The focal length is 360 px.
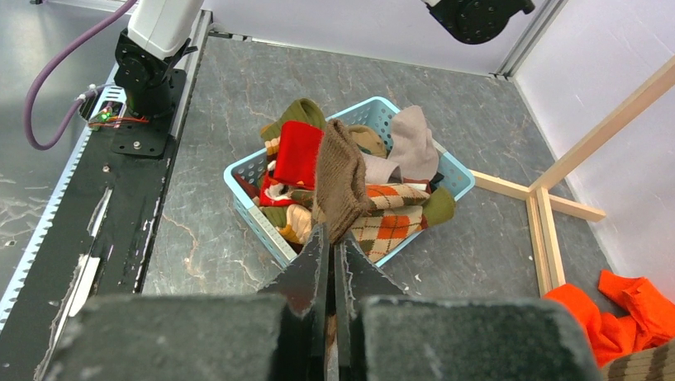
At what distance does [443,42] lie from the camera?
84.8 cm

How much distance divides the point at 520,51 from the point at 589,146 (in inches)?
17.38

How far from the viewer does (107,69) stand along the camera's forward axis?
597 mm

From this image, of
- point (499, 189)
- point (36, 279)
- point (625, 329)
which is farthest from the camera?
point (499, 189)

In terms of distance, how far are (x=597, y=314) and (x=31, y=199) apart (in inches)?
28.84

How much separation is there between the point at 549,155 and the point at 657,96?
11.53 inches

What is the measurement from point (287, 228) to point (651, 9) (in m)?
0.70

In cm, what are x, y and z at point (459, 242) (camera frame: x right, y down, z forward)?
(18.8, 8.1, 54.8)

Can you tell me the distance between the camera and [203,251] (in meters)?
0.46

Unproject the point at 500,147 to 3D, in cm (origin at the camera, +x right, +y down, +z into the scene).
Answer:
(32.1, -8.5, 70.1)

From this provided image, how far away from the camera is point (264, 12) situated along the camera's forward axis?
76.9 cm

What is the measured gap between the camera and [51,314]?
1.235ft

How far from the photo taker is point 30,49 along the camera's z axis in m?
0.59

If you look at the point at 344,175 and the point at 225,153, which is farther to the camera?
the point at 225,153

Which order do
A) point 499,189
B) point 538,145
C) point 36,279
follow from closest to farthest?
1. point 36,279
2. point 499,189
3. point 538,145

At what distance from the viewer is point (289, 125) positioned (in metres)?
0.46

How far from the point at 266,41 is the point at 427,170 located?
0.47 m

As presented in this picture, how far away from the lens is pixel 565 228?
61.3cm

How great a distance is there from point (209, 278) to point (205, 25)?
547 mm

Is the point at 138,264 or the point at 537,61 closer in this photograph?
the point at 138,264

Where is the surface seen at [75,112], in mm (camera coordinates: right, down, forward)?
(-396, -118, 534)

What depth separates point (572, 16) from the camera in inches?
29.16

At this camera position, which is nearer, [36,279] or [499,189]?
[36,279]
